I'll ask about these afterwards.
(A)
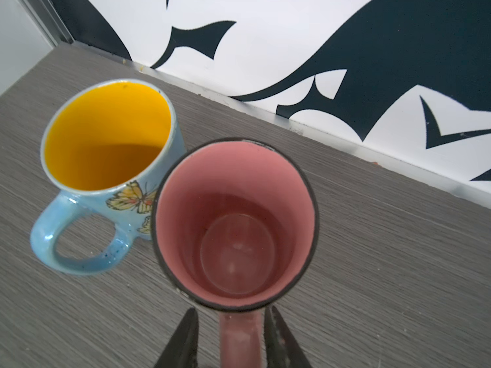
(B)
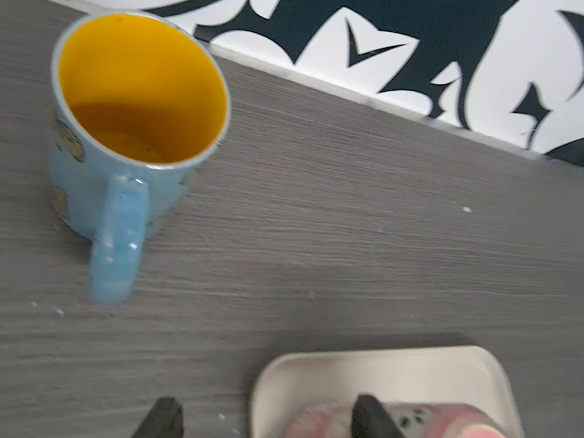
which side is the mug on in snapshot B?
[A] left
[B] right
[A]
